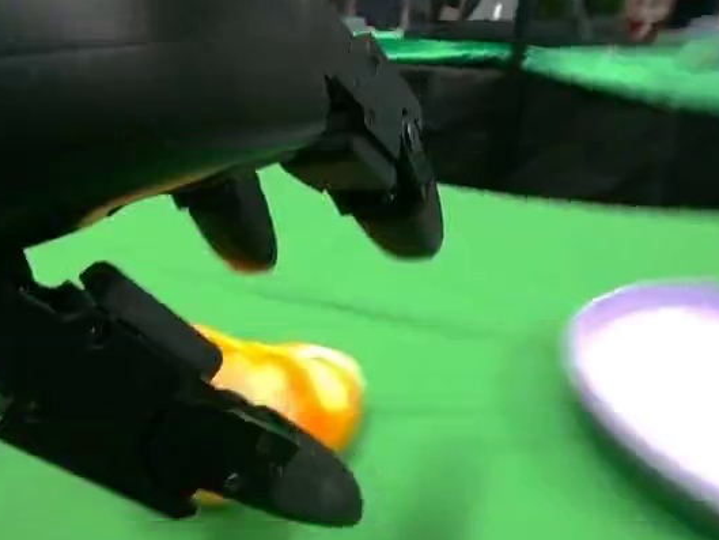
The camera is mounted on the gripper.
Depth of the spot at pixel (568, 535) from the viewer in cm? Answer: 19.6 centimetres
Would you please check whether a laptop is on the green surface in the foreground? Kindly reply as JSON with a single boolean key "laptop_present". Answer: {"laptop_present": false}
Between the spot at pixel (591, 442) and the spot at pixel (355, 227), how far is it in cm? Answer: 28.2 centimetres
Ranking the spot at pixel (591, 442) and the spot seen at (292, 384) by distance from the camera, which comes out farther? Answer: The spot at pixel (591, 442)
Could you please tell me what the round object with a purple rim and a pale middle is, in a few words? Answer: A plate or shallow dish
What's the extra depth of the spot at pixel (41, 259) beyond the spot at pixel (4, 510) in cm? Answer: 21.1 centimetres
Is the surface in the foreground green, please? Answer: Yes, the surface in the foreground is green.
